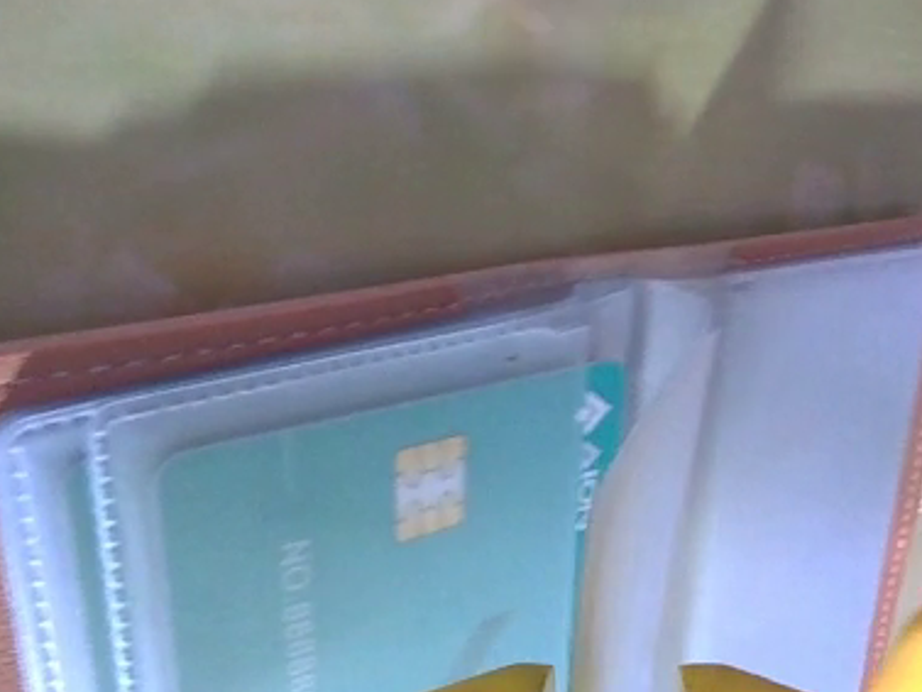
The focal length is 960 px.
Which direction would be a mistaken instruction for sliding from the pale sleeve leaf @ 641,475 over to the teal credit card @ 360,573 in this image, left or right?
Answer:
Right.
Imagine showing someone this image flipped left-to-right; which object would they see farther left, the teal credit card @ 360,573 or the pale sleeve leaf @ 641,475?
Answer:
The pale sleeve leaf.
